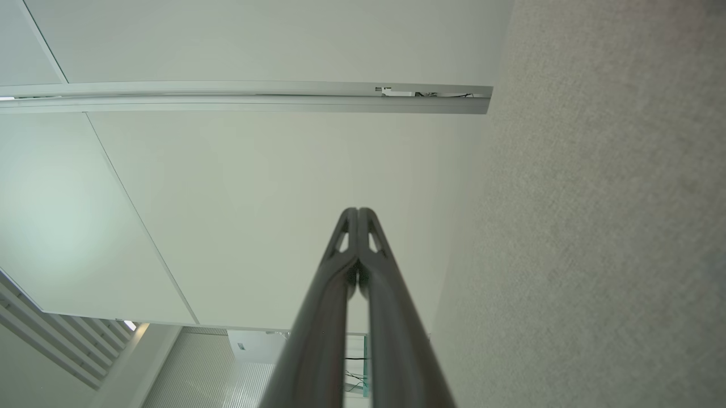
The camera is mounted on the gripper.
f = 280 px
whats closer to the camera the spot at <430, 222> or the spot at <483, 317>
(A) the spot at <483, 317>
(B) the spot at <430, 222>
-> (A) the spot at <483, 317>
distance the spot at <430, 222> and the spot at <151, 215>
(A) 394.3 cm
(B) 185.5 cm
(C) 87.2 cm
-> (C) 87.2 cm
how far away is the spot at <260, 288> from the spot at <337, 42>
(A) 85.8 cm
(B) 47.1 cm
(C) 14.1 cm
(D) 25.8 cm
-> (A) 85.8 cm
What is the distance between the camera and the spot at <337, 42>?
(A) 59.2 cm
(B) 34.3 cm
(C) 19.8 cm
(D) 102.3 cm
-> (A) 59.2 cm
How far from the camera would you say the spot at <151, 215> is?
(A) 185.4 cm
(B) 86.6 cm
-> (B) 86.6 cm
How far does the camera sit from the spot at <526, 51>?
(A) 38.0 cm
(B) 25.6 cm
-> (B) 25.6 cm
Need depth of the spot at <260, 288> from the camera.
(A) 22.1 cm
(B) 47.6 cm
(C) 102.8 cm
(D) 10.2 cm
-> (C) 102.8 cm
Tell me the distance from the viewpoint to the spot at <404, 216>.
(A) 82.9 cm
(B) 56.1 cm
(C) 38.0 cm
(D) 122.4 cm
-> (A) 82.9 cm
